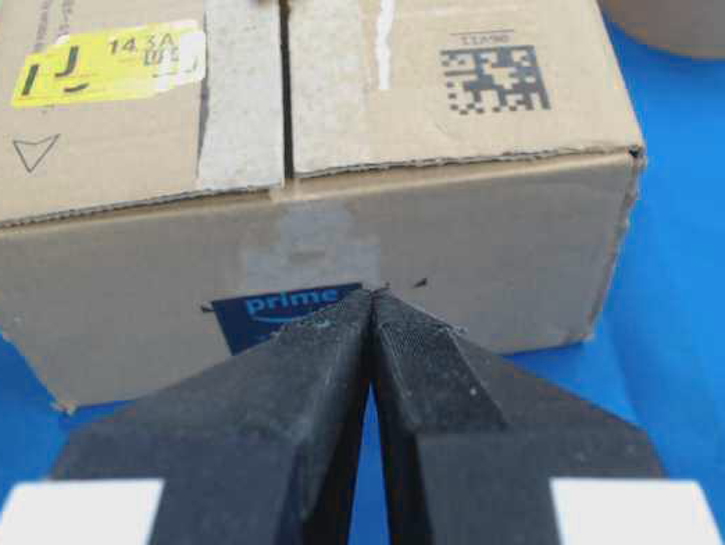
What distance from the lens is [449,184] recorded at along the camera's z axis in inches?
9.81

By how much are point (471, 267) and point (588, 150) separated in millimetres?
53

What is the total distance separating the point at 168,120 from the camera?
26.0 cm

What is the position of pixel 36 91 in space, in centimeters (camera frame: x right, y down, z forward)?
(-10.1, -5.6, 27.4)

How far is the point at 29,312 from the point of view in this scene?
0.891 ft

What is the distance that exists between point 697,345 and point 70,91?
9.20 inches

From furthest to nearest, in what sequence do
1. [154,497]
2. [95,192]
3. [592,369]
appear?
[592,369] > [95,192] > [154,497]

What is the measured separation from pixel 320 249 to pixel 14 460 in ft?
0.442

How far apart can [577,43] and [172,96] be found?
12.6 cm

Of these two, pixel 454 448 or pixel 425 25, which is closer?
pixel 454 448

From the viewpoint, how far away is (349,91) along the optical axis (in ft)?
0.876

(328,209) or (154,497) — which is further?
(328,209)

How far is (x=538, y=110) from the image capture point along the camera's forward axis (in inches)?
10.19

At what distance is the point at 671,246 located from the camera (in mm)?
351

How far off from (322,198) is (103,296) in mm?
77

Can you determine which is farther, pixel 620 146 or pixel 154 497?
pixel 620 146

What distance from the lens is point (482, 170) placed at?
249 millimetres

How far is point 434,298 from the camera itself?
0.292 meters

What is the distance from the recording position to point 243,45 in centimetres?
28.0

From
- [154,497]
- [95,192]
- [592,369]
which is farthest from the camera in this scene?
[592,369]

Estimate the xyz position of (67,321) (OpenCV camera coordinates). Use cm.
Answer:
(-9.3, 1.6, 27.8)

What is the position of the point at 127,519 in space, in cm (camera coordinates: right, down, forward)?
(-1.7, 1.8, 6.4)
